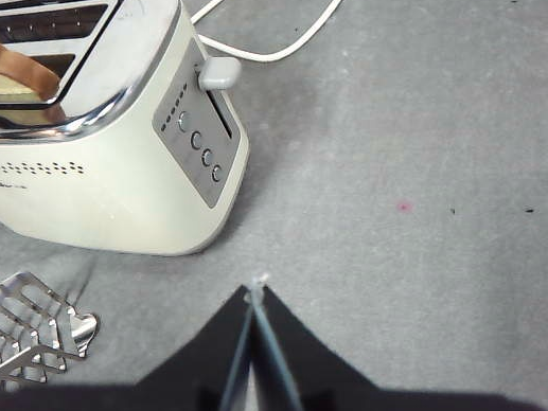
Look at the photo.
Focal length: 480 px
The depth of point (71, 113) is 28.2 centimetres.
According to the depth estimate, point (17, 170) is 32.6 centimetres from the camera.
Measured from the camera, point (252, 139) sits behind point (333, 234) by 8.0 centimetres.
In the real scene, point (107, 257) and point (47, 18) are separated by 21.3 centimetres, point to point.
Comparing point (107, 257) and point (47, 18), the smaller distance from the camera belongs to point (47, 18).
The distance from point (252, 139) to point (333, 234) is 14.0 centimetres.
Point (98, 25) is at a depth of 32.6 centimetres.
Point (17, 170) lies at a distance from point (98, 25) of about 11.4 centimetres.
